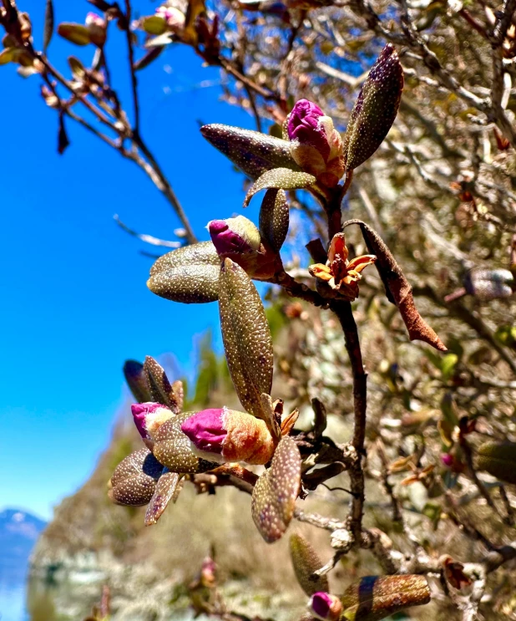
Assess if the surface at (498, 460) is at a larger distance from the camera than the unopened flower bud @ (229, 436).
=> yes
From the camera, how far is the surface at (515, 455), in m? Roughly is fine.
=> 0.14 m
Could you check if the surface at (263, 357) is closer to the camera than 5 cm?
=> no
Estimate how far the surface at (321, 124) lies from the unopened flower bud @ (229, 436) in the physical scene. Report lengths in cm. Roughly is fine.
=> 5 cm
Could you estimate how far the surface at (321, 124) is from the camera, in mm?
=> 108 mm
